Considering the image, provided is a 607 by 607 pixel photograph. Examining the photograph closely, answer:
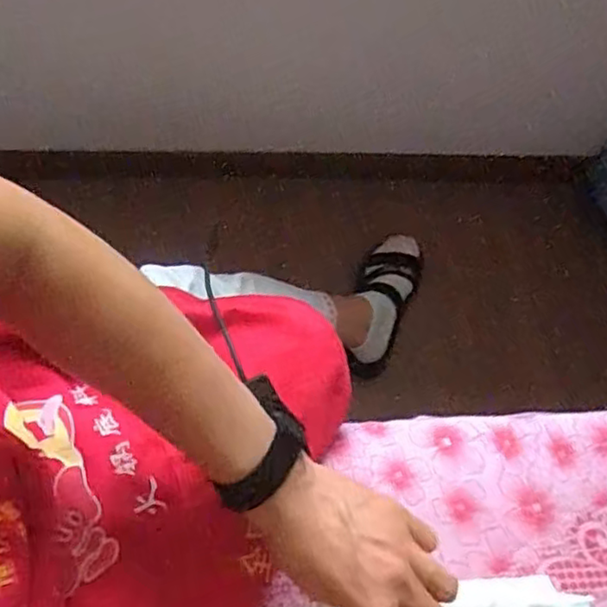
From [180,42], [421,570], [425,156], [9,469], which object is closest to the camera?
[9,469]

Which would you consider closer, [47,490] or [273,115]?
[47,490]

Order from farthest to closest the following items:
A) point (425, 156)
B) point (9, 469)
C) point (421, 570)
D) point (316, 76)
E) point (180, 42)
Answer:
point (425, 156) > point (316, 76) > point (180, 42) > point (421, 570) > point (9, 469)

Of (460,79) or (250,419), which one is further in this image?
(460,79)

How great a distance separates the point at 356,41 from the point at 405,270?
0.394 m

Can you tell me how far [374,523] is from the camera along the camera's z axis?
0.445 m

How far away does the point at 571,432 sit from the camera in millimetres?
594

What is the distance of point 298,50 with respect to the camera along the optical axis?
0.907 metres

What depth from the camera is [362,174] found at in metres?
1.122

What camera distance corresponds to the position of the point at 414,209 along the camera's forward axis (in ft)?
3.767

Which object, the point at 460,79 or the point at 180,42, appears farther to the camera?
the point at 460,79

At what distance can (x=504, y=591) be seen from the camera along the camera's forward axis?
52.0 cm

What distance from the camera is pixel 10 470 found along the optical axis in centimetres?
40.2

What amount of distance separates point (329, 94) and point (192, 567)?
736mm

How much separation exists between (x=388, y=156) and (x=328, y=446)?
675mm

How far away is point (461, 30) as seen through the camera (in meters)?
0.881

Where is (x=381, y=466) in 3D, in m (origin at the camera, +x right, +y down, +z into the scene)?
(0.062, 0.130, 0.564)

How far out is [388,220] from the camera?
3.755 ft

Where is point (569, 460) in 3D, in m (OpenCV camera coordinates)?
(0.221, 0.125, 0.580)

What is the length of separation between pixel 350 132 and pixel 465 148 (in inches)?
8.77

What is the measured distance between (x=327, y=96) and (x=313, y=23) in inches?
5.90

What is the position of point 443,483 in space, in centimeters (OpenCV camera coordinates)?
(11.2, 14.0, 55.9)

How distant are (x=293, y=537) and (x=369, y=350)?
0.646 meters
